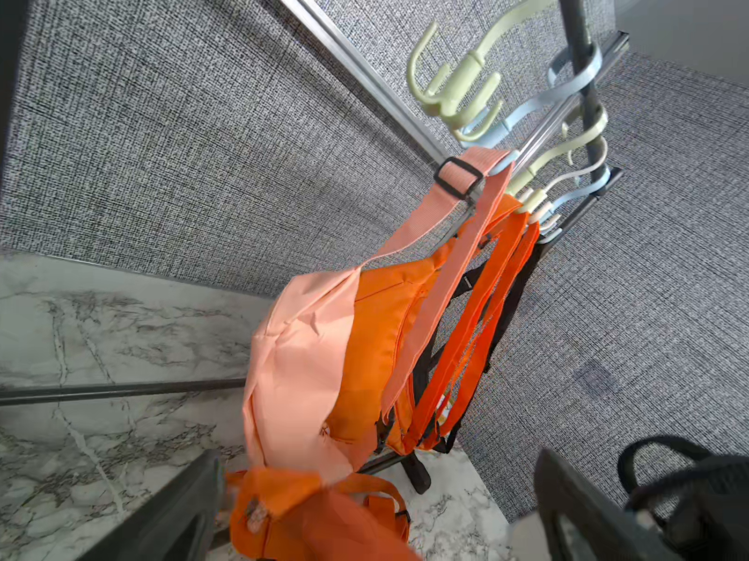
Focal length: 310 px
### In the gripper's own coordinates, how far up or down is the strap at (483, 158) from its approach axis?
Up 2.2 in.

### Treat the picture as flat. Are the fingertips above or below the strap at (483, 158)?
Below.

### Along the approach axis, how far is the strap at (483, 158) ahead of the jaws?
10.0 in.

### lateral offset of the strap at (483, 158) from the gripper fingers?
Right 4.1 in.

